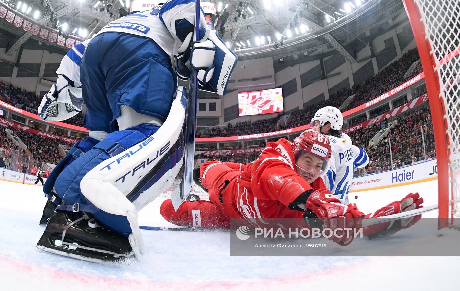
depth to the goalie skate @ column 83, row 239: 132 centimetres
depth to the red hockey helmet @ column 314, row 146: 197 centimetres
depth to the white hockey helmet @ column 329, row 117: 352 centimetres
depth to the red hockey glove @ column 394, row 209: 156 centimetres
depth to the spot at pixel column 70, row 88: 208 centimetres
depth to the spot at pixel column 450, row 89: 150 centimetres
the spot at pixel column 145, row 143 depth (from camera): 145 centimetres
